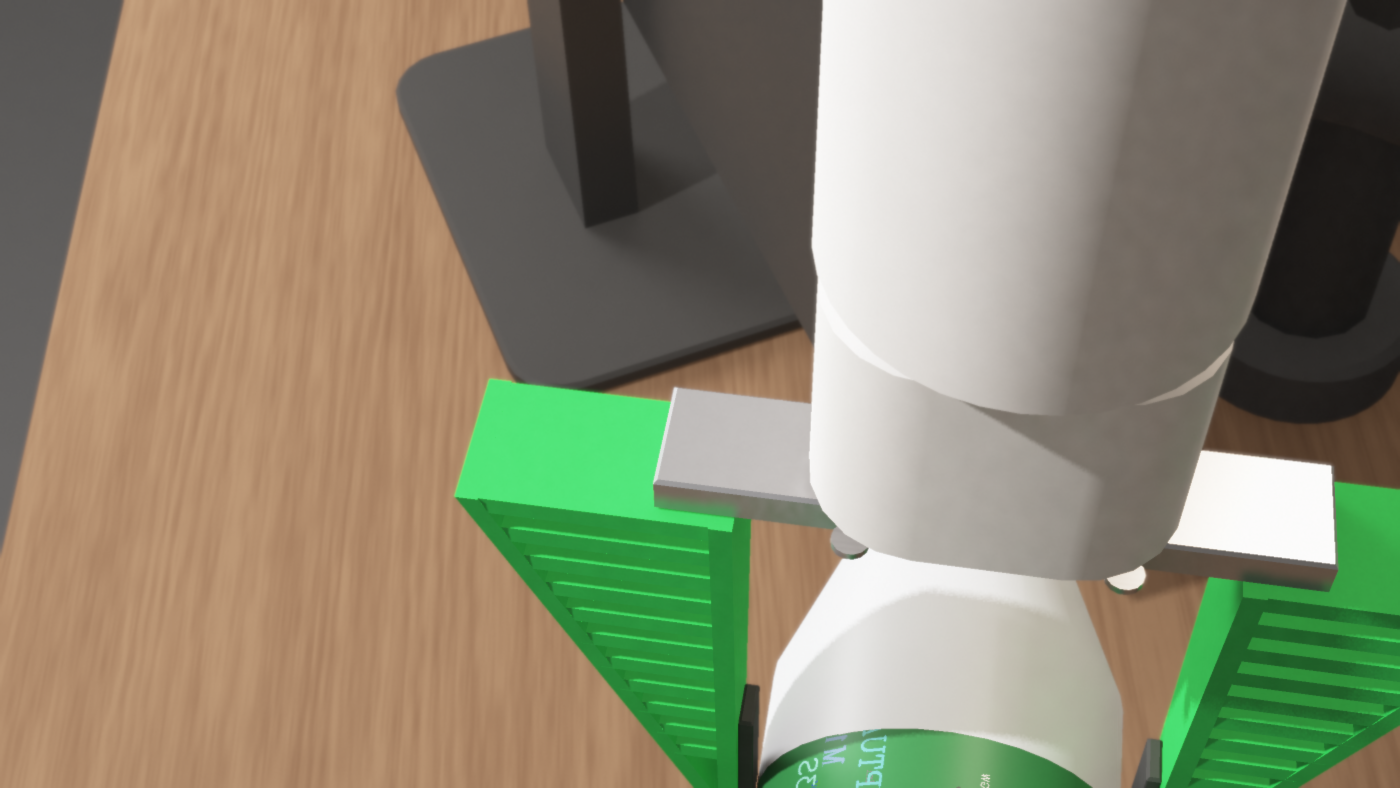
<question>What's the distance from my viewpoint to the monitor at (x=609, y=227)?</question>
<answer>87.1 centimetres</answer>
<question>i need the depth for the spot at pixel (x=623, y=597)</question>
<answer>27.7 centimetres</answer>
<question>How much distance separates the camera from the spot at pixel (x=799, y=611)?</question>
<answer>75.7 centimetres</answer>
<question>Which is the closer of the two, the spot at pixel (x=197, y=623) or the spot at pixel (x=487, y=164)?</question>
<answer>The spot at pixel (x=197, y=623)</answer>
<question>Estimate the camera's range to the spot at pixel (x=821, y=174).</question>
<answer>20.8 centimetres</answer>
<question>Compared to the spot at pixel (x=858, y=235), how much farther from the lens is the spot at pixel (x=634, y=223)?</question>
<answer>67.0 centimetres</answer>
